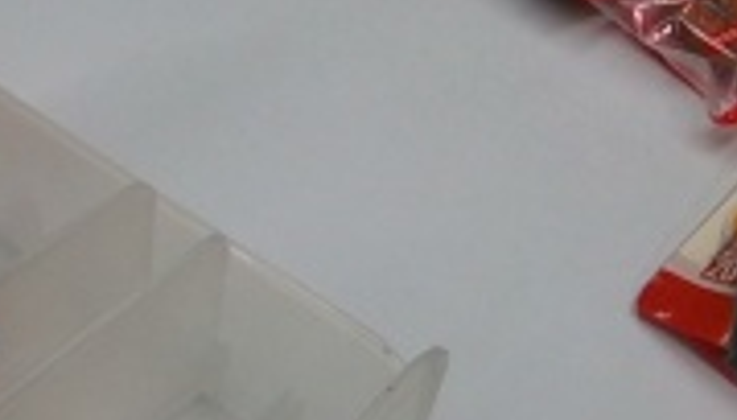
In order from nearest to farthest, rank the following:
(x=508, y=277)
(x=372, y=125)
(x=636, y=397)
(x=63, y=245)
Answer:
1. (x=63, y=245)
2. (x=636, y=397)
3. (x=508, y=277)
4. (x=372, y=125)

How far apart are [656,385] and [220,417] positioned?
4.93 inches

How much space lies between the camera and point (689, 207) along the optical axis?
0.319 meters

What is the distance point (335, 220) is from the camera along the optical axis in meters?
0.294

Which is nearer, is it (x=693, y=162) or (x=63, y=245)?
(x=63, y=245)

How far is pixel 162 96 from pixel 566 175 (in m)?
0.149

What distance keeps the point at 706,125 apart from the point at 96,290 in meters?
0.247

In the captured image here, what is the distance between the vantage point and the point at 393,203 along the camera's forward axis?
30.2 cm

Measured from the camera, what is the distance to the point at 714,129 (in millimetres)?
352

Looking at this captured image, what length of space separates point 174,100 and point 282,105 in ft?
0.130

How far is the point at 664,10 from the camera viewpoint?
1.259ft

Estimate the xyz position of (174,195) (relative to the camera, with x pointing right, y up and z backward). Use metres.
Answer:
(-0.064, 0.005, -0.291)

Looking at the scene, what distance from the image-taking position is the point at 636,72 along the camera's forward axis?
1.225 ft

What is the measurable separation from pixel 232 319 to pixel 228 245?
0.022 metres

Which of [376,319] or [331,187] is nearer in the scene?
[376,319]

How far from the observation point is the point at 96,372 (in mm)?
186

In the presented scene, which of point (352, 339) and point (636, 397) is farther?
point (636, 397)

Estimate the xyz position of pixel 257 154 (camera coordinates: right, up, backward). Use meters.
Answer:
(-0.040, 0.019, -0.312)

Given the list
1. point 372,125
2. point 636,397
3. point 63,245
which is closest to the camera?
point 63,245

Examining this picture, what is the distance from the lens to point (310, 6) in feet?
1.251

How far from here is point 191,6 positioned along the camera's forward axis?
0.372m

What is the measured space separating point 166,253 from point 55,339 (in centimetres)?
3.3

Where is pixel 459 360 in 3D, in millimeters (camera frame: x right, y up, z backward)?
(25, -43, -260)
